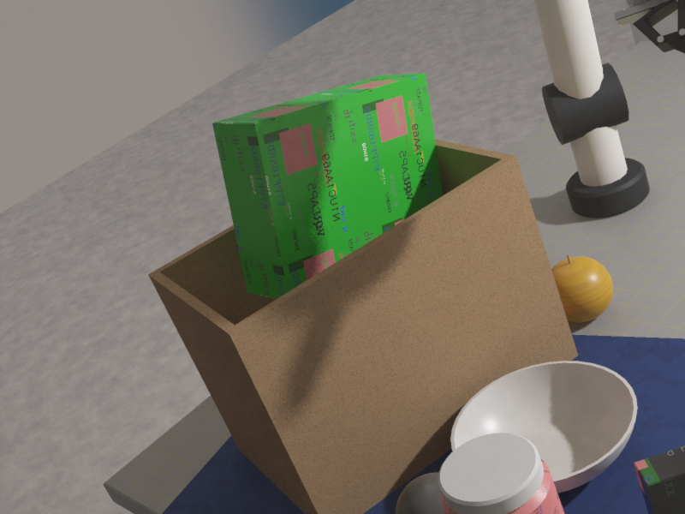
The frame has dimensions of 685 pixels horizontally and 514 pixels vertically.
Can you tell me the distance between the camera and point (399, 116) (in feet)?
3.00

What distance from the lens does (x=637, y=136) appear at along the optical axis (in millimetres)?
1330

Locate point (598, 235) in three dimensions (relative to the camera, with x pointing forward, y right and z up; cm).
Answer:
(113.7, 29.9, 2.5)

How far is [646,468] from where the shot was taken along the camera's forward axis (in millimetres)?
687

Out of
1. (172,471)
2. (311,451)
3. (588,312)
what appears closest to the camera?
(311,451)

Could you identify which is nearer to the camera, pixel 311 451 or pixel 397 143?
pixel 311 451

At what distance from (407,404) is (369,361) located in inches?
2.43

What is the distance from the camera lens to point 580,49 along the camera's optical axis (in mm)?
1077

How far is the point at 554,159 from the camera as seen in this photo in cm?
136.2

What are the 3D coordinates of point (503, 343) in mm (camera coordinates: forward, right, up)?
(897, 148, -79)

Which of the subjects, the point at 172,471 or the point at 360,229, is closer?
the point at 360,229

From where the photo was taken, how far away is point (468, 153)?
2.968 feet

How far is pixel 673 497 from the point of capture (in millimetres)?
679

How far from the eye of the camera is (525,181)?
1336 mm

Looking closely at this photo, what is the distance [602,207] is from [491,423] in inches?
15.54

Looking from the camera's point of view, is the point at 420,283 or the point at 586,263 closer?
the point at 420,283

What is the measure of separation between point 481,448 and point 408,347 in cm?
16.9

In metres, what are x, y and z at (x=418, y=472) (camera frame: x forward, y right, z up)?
(0.882, 0.069, -0.195)

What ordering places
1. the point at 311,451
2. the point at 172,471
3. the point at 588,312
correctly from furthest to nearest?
the point at 172,471 > the point at 588,312 > the point at 311,451

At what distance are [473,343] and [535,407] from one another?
0.260ft

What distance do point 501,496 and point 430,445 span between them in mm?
241

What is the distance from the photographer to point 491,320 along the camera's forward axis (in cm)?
88.4

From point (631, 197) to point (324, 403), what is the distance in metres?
0.53
